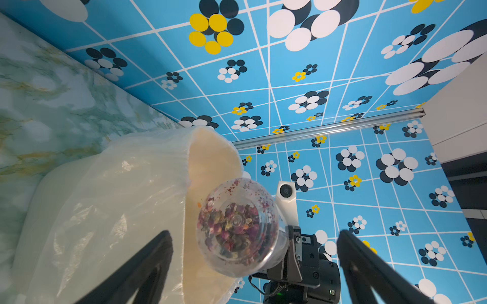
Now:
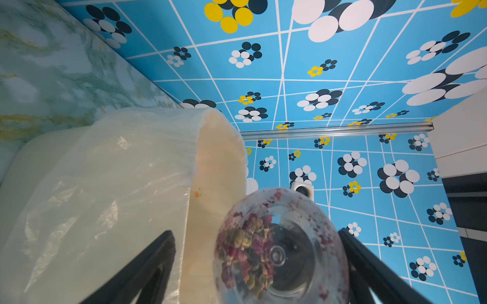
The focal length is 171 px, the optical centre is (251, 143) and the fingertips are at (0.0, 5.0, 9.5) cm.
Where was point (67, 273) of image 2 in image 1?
[89, 279]
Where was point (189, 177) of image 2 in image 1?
[183, 187]
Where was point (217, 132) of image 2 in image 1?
[208, 146]
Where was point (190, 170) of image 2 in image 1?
[184, 181]
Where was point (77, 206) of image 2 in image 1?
[93, 222]
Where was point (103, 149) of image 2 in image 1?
[110, 173]
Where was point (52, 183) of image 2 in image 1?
[71, 205]
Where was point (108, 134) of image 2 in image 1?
[113, 159]
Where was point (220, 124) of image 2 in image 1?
[210, 138]
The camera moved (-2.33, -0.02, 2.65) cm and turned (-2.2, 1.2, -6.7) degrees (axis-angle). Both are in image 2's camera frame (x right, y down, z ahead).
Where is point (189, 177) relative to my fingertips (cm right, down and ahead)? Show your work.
In image 1: (183, 187)
Lens distortion: small
Corrected for the turn = (183, 187) rotated by (2.2, -1.2, 6.7) degrees = (175, 172)
Parallax in x = 175 - 189 = -14 px
Pixels from centre = 175 - 251 = -76 px
Depth = (focal length * move right - pixels from centre * move ahead) / parallax = (171 * (-2.33) - (-76) * 2.65) / (-14) = (-398.43 - (-201.4)) / (-14) = -197.03 / (-14) = 14.1 cm
Right of the camera = (x - centre x) * depth / focal length = (189 - 251) * 14.1 / 171 = -5.1 cm
Down from the camera = (y - centre y) * depth / focal length = (177 - 143) * 14.1 / 171 = 2.8 cm
Offset = (right, down, depth) - fingertips = (-5.1, 2.8, 14.1) - (0.0, 5.0, 9.5) = (-5.1, -2.2, 4.6) cm
Between the fingers? no
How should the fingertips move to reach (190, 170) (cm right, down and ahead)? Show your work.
In image 1: (184, 181)
Lens distortion: small
Corrected for the turn = (184, 181) rotated by (2.2, -1.2, 6.7) degrees = (177, 166)
Parallax in x = 177 - 190 = -13 px
Pixels from centre = 177 - 251 = -74 px
Depth = (focal length * move right - pixels from centre * move ahead) / parallax = (171 * (-2.33) - (-74) * 2.65) / (-13) = (-398.43 - (-196.1)) / (-13) = -202.33 / (-13) = 15.6 cm
Right of the camera: about -5.5 cm
Down from the camera: about 2.3 cm
Offset = (right, down, depth) - fingertips = (-5.5, 2.3, 15.6) - (0.0, 5.0, 9.5) = (-5.5, -2.7, 6.1) cm
Between the fingers? no
